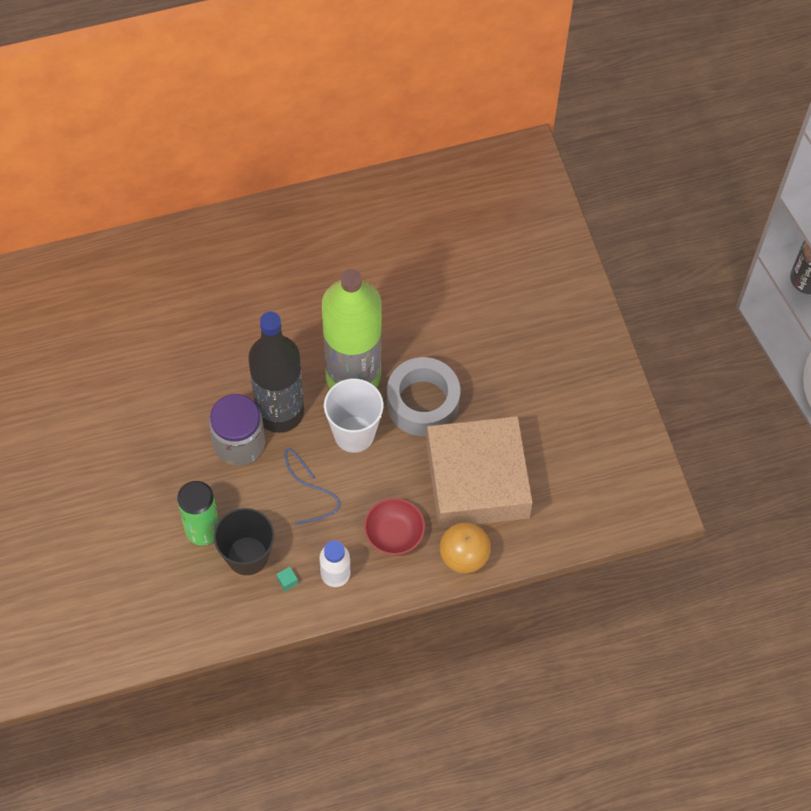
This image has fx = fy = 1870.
1. does pixel (455, 489) exceed 2 m in distance from the camera
Reply YES or NO.
YES
2. How far into the scene is the bottle at (352, 330), counting from the camera in m? Use a full sentence.
The image puts the bottle at (352, 330) at a depth of 2.73 m.
3. What's the distance from my viewpoint to the jar at (237, 430) in m? Use a full sentence.
From the lens, the jar at (237, 430) is about 2.81 m away.
4. Between the cup at (354, 414) and pixel (795, 293), which is further from where the shot was taken? Use a full sentence.
As for pixel (795, 293) and the cup at (354, 414), the farther away is pixel (795, 293).
5. depth of the box at (478, 472)
Report lengths in m. Use a full sentence.
The box at (478, 472) appears at a camera distance of 2.82 m.
6. Relative to the camera, is pixel (34, 739) nearer than pixel (435, 455)? Reply YES or NO.
NO
